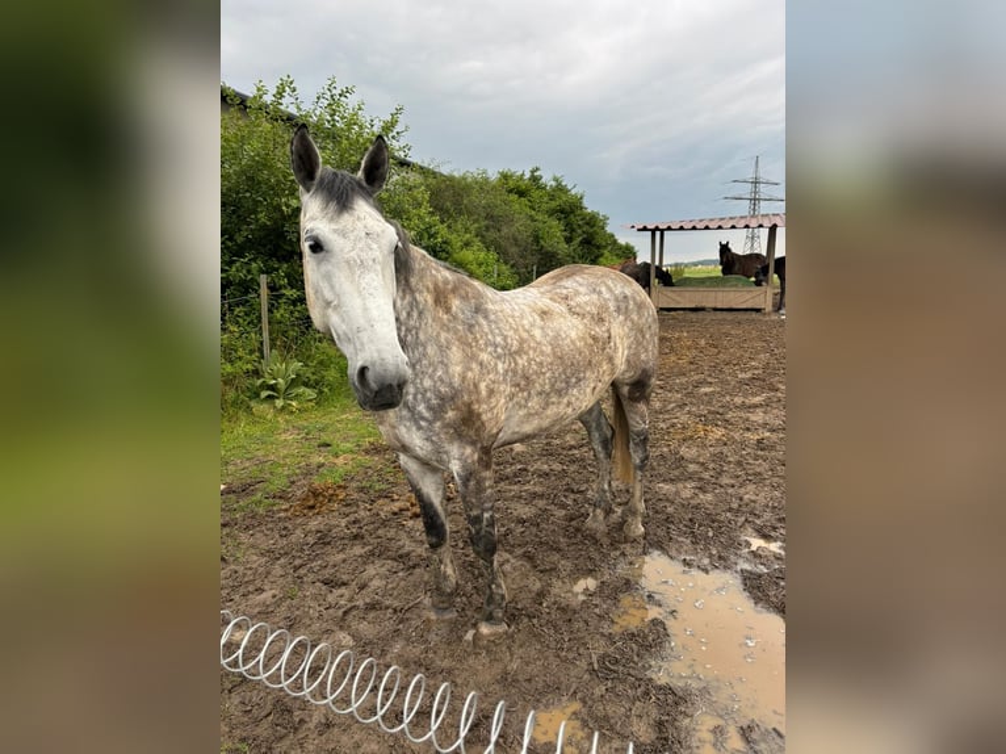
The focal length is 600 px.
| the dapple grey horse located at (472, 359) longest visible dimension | 7.1 ft |
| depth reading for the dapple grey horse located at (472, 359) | 8.2 ft |
